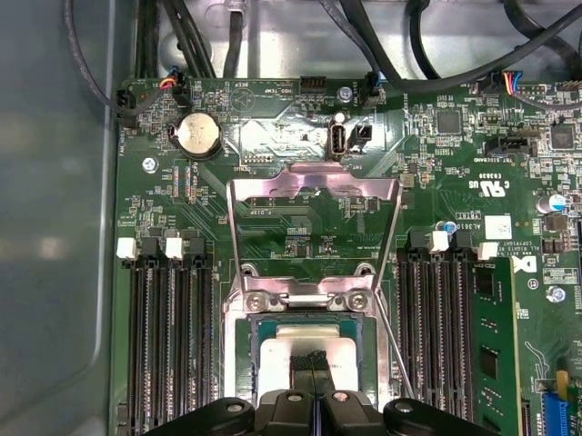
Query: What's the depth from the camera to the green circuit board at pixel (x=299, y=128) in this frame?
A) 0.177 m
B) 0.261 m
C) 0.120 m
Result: A
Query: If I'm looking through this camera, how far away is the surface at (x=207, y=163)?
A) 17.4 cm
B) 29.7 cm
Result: A
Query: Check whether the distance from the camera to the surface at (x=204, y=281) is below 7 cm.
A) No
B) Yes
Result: A
